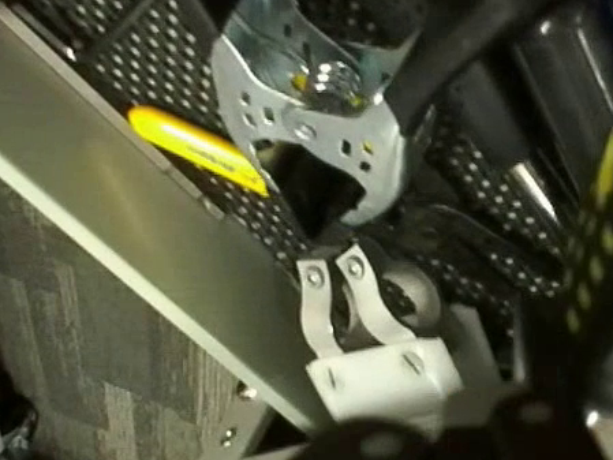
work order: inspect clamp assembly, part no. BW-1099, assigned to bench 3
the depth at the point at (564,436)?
116 mm

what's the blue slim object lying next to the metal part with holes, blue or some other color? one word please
yellow

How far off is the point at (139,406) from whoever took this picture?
2303 mm

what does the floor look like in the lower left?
it's a grayish-brown floor with a streaky, patterned look.

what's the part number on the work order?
the part number is BW-1099.

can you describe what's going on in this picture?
it's a close, tilted view of a cluttered workspace with a black perforated surface and a long flat panel running diagonally. a silvery metal part with punched holes sits near the top, with a bright yellow-orange object beside it and a white piece with two curved strips below. dark, blurry shapes fill the right side and the bottom edge.

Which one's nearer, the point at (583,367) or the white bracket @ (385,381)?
the point at (583,367)

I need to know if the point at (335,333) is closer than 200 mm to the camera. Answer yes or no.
no

